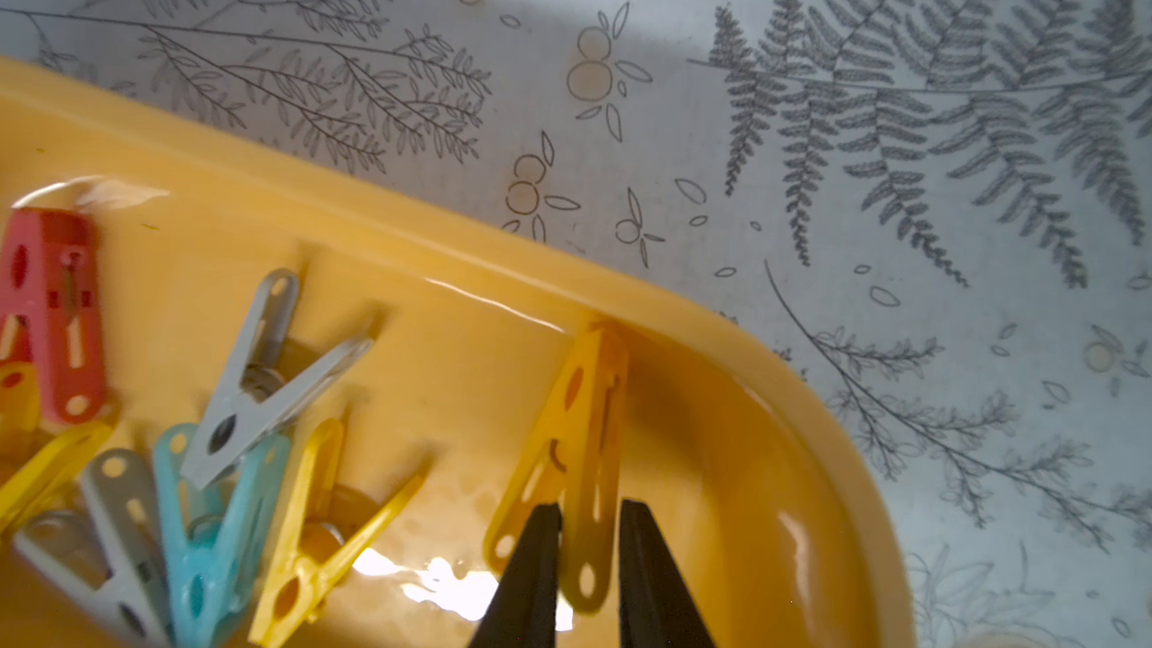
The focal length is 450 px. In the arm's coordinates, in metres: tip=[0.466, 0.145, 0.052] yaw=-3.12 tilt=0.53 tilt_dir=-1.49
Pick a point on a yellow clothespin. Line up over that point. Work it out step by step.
Yellow clothespin: pixel (570, 460)
Spot straight below the gripper: (590, 528)
Error right in the picture: about -0.005 m
Error up in the picture: about 0.014 m
Picture right, in the arm's axes = (cos(yaw), sin(yaw)) = (cos(-3.12), sin(-3.12)) = (-1.000, -0.022)
Picture up, in the arm's axes = (-sin(yaw), cos(yaw)) = (0.022, -1.000)
Move = error right * picture right + error up * picture up = -0.005 * (-1.000, -0.022) + 0.014 * (0.022, -1.000) = (0.005, -0.014) m
Target = tip + move = (0.466, 0.145) + (0.005, -0.014) = (0.471, 0.131) m
Length of the move = sqrt(0.005^2 + (-0.014)^2) = 0.015 m
Lined up before moving (within 0.02 m)? 0.015 < 0.02, so yes
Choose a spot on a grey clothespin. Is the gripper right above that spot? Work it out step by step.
Grey clothespin: pixel (251, 407)
Spot straight below the gripper: (590, 528)
Error right in the picture: about -0.091 m
Error up in the picture: about 0.018 m
Picture right, in the arm's axes = (cos(yaw), sin(yaw)) = (cos(-3.12), sin(-3.12)) = (-1.000, -0.022)
Picture up, in the arm's axes = (-sin(yaw), cos(yaw)) = (0.022, -1.000)
Move = error right * picture right + error up * picture up = -0.091 * (-1.000, -0.022) + 0.018 * (0.022, -1.000) = (0.091, -0.016) m
Target = tip + move = (0.466, 0.145) + (0.091, -0.016) = (0.557, 0.129) m
Length of the move = sqrt(0.091^2 + (-0.016)^2) = 0.092 m
Lined up (within 0.02 m)? 0.092 >= 0.02, so no
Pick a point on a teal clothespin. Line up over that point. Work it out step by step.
Teal clothespin: pixel (216, 545)
Spot straight below the gripper: (590, 528)
Error right in the picture: about -0.099 m
Error up in the picture: about -0.016 m
Picture right, in the arm's axes = (cos(yaw), sin(yaw)) = (cos(-3.12), sin(-3.12)) = (-1.000, -0.022)
Picture up, in the arm's axes = (-sin(yaw), cos(yaw)) = (0.022, -1.000)
Move = error right * picture right + error up * picture up = -0.099 * (-1.000, -0.022) + (-0.016) * (0.022, -1.000) = (0.099, 0.018) m
Target = tip + move = (0.466, 0.145) + (0.099, 0.018) = (0.565, 0.163) m
Length of the move = sqrt(0.099^2 + 0.018^2) = 0.101 m
Lined up before moving (within 0.02 m)? 0.101 >= 0.02, so no
